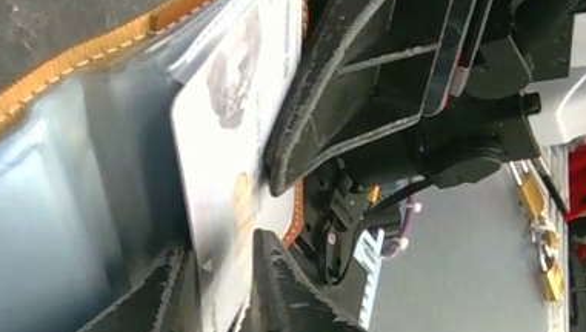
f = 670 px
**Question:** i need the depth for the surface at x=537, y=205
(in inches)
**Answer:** 35.0

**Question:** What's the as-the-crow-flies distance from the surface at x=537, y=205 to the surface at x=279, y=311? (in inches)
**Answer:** 33.6

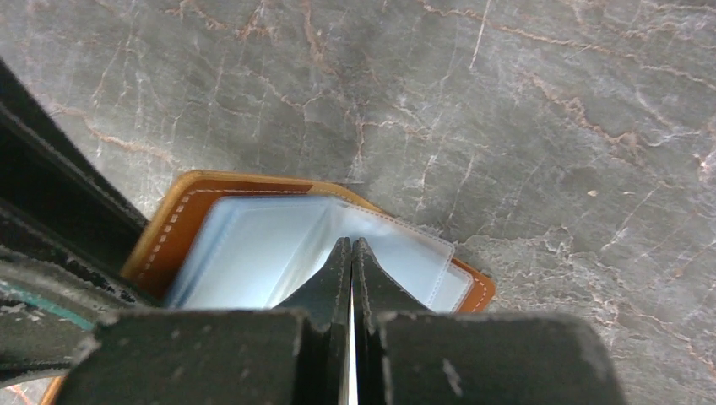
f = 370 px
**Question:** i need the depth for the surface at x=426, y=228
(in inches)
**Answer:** 6.0

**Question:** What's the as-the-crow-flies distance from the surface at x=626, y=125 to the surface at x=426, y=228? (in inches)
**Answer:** 3.3

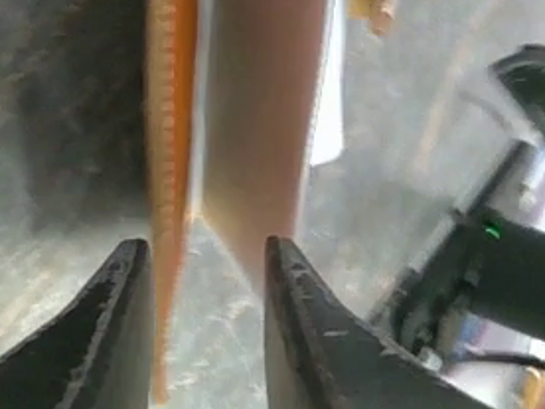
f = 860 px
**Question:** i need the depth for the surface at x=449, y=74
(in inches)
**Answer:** 16.6

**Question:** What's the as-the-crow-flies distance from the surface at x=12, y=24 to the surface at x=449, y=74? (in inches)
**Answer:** 11.4

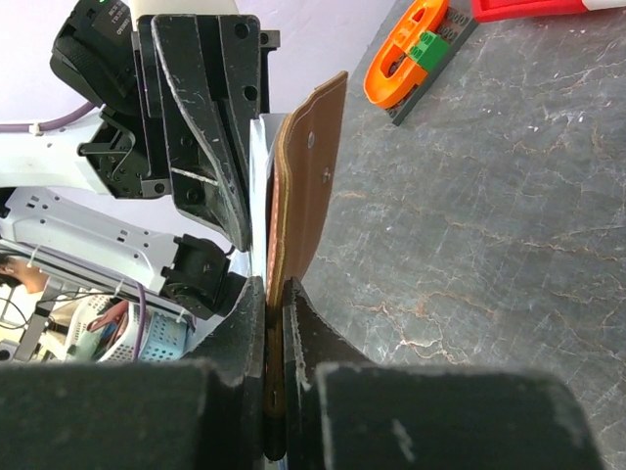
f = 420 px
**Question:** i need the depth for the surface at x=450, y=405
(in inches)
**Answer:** 1.3

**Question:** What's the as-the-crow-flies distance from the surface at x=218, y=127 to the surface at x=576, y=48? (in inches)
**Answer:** 10.4

